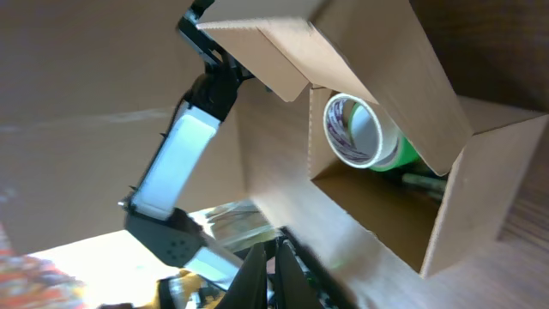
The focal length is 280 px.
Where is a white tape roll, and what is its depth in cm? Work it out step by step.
Position in the image: (361, 151)
Edge pixels: (323, 120), (395, 147)
Size in pixels = √((395 − 323)² + (147 − 120)²) = 77 px
Real size ≈ 8.5 cm
Distance from the camera = focal length × real size / size in pixels = 280 × 8.5 / 77 = 30.9 cm
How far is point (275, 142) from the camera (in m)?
0.737
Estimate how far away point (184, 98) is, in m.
0.425
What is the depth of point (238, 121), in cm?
101.3
